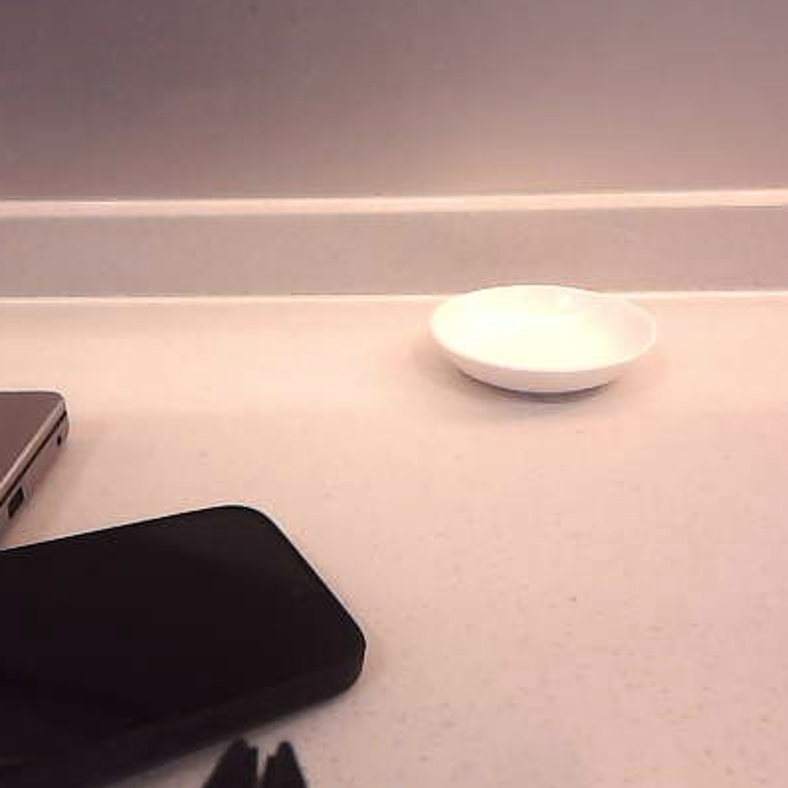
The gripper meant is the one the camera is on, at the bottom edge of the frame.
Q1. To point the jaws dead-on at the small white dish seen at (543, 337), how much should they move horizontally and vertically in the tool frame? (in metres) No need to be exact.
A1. 0.10 meters right, then 0.11 meters down

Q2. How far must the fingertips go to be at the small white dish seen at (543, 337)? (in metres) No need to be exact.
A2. 0.37 meters

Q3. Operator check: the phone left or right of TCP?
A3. left

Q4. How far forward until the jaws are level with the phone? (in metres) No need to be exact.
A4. 0.09 meters

